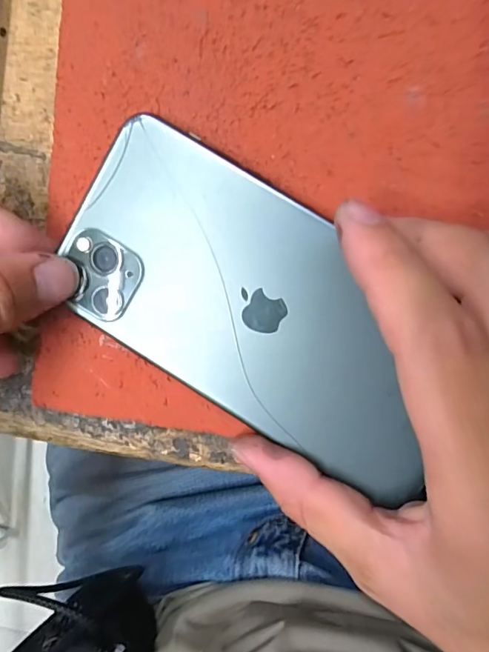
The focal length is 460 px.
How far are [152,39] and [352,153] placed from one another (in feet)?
0.27

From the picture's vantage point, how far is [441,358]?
0.10m

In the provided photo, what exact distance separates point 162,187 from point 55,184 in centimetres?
4.6

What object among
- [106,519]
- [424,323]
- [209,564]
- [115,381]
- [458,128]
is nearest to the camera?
[424,323]

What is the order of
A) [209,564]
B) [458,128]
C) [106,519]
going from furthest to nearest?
[106,519]
[209,564]
[458,128]

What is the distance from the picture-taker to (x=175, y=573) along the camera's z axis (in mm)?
326

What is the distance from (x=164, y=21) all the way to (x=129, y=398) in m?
0.14

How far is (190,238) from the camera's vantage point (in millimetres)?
160

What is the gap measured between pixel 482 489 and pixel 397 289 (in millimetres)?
50

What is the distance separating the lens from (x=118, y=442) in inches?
7.31

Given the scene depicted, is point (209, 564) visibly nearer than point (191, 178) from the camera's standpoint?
No

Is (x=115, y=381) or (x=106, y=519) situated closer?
(x=115, y=381)

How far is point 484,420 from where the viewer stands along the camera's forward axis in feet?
0.34

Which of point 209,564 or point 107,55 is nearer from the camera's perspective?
point 107,55

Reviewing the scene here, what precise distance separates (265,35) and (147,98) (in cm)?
4.7

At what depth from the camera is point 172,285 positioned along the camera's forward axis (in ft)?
0.53

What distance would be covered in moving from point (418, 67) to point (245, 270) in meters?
0.09

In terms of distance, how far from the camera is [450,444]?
106mm

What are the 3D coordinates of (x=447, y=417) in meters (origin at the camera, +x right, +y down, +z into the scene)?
(0.047, 0.021, 0.105)

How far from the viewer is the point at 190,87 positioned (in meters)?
0.16

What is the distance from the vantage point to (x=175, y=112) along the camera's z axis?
16.5 cm

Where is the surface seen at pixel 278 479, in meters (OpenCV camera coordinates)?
(0.012, 0.052, 0.156)

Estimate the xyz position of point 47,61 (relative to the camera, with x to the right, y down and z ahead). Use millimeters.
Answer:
(-74, -100, 173)
